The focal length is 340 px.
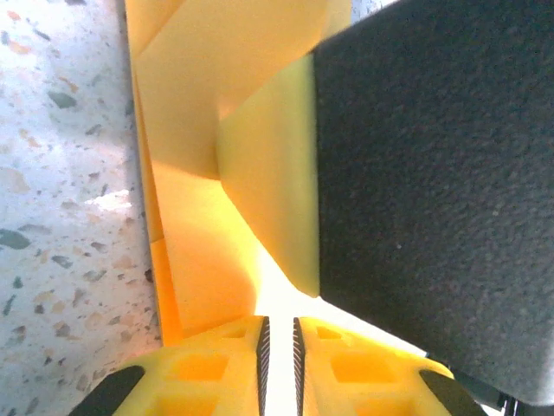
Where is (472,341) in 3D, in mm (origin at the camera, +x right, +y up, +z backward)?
(27, -18, -46)

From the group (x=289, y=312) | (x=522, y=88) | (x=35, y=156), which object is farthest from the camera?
(x=289, y=312)

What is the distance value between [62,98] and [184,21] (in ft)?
0.106

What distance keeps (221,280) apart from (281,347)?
2.03 inches

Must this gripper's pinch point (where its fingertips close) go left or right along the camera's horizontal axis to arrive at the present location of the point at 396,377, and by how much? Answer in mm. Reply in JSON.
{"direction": "right", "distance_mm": 20}

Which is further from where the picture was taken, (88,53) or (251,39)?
(251,39)

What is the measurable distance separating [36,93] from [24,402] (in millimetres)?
59

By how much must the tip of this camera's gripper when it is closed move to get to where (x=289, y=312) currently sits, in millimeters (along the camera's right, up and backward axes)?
(4, -7, -39)

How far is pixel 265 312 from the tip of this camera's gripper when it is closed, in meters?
0.027

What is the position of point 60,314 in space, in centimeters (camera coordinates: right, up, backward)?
(-4.4, -2.1, -6.7)

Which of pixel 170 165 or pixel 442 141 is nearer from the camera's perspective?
pixel 442 141

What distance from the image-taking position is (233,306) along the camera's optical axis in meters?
0.104

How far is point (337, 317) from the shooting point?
0.546 ft

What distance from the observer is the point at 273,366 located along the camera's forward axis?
131 millimetres

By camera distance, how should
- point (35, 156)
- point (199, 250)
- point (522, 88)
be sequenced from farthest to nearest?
1. point (199, 250)
2. point (35, 156)
3. point (522, 88)

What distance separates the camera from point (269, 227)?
0.061m

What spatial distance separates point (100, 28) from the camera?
0.210ft

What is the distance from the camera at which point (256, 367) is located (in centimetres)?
6.9

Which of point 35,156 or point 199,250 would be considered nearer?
point 35,156

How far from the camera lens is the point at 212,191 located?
90mm

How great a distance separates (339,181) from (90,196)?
2.01 inches

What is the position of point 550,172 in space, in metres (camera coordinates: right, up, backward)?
(0.029, 0.004, -0.035)

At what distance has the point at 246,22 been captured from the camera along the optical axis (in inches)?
3.49

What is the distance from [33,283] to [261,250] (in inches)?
2.47

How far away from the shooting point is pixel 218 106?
87 millimetres

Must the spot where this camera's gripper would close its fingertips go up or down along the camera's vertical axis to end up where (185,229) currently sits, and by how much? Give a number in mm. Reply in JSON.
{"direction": "up", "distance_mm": 29}
